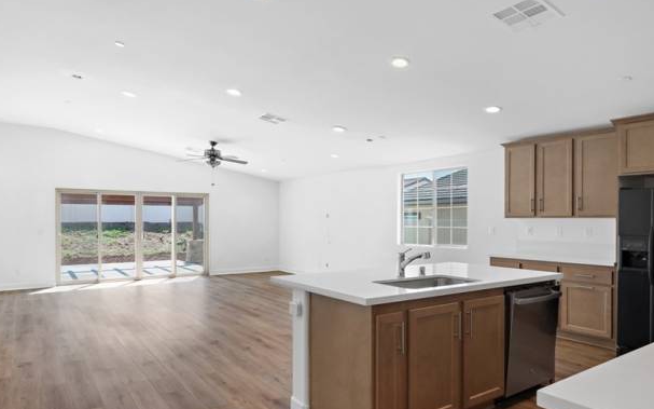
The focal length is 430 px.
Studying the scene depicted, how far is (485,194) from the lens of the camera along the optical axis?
243 inches

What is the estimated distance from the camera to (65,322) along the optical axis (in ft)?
18.2

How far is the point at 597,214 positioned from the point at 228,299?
17.5ft

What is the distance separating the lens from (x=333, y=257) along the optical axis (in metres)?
9.14

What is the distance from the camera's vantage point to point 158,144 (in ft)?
28.4

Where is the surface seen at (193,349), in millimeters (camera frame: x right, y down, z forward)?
(-1351, 1465, 4312)

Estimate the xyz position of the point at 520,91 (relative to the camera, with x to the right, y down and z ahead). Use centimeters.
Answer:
(173, -100, 386)

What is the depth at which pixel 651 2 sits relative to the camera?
2388mm

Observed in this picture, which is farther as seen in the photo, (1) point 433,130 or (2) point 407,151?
(2) point 407,151

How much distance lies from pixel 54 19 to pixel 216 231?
6928 millimetres

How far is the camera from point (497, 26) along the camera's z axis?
2824mm

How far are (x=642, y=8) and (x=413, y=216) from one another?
17.2 feet

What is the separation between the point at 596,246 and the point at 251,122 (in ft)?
15.2

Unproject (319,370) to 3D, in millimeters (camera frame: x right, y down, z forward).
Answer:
(-47, 1048, 2672)

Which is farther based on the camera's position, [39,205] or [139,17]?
[39,205]

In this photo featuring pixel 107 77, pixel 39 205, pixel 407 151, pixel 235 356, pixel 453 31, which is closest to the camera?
pixel 453 31

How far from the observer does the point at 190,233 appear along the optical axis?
10.0 meters

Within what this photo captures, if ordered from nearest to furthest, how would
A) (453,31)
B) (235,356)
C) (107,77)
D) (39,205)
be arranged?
(453,31), (235,356), (107,77), (39,205)

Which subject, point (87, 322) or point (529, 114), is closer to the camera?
point (529, 114)

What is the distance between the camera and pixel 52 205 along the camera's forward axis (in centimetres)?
845

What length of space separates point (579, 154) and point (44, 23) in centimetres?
537

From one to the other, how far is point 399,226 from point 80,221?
6434 millimetres

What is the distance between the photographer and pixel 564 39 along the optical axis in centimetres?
289
